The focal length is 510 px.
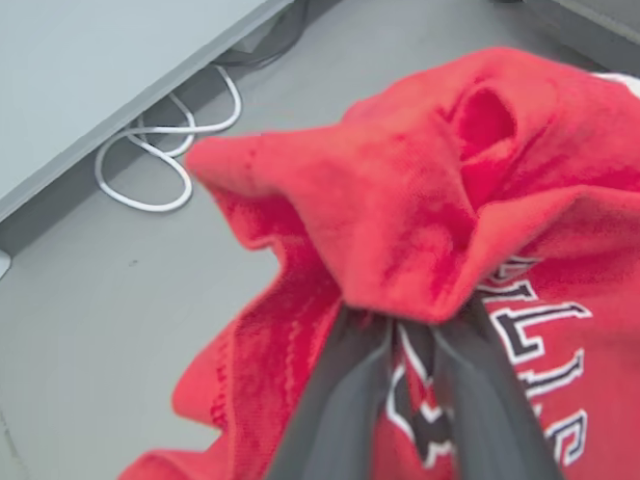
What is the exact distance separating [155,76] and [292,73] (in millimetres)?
163

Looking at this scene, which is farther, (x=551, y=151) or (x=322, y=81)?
(x=322, y=81)

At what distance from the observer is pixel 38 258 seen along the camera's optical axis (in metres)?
0.649

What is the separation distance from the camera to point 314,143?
7.9 cm

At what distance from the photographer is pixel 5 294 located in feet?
2.102

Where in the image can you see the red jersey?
(489, 203)

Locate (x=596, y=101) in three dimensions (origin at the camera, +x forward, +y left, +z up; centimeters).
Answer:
(7.9, -4.7, 2.4)

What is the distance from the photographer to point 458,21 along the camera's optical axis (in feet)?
2.041

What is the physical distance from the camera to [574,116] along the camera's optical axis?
7.9 centimetres

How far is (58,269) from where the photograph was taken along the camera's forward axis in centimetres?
63.2

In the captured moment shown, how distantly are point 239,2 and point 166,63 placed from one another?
4.26 inches

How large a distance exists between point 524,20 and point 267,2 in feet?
1.031

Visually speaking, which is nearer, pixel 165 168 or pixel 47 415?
pixel 47 415

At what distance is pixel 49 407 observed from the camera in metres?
0.550

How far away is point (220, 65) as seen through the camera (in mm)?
696

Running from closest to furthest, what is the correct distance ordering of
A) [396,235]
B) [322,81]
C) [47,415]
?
[396,235] < [47,415] < [322,81]

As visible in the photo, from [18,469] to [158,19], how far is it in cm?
46.0

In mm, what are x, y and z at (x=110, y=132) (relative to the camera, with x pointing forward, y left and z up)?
(617, 228, 120)
